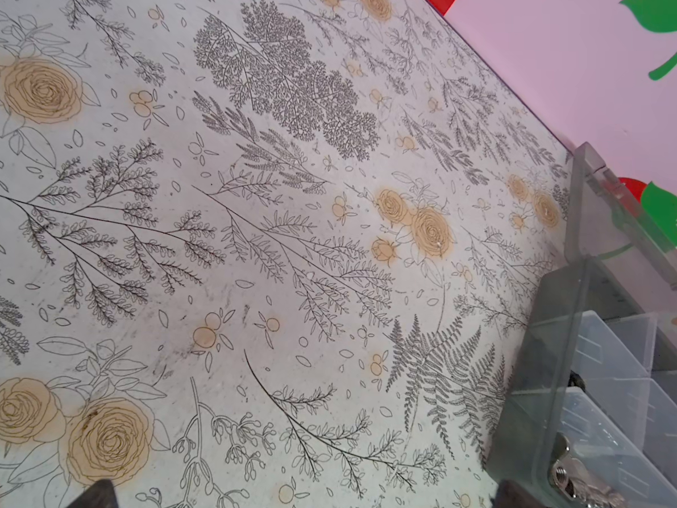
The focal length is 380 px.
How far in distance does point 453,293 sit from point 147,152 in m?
0.246

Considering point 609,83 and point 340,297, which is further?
point 609,83

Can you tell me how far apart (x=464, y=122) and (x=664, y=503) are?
0.337m

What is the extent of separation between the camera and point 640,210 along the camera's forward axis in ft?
1.684

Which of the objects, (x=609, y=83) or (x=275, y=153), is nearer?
(x=275, y=153)

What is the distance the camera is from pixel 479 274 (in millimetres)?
344

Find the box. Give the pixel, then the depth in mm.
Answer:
[633, 396], 309 mm

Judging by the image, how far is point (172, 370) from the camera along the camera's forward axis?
19.7 centimetres

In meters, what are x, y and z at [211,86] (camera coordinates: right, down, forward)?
(-0.089, -0.108, 0.267)

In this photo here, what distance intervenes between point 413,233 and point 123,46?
23.8 cm

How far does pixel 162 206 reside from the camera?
0.222 metres

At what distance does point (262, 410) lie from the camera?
214 mm

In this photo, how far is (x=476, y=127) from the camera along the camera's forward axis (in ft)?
1.346

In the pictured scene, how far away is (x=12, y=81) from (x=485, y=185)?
370mm

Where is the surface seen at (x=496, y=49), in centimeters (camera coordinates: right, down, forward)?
(18.2, -22.0, 48.0)

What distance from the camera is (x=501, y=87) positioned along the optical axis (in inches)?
18.00

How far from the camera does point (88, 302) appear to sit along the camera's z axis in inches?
7.37

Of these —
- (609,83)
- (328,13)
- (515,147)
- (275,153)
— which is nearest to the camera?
(275,153)
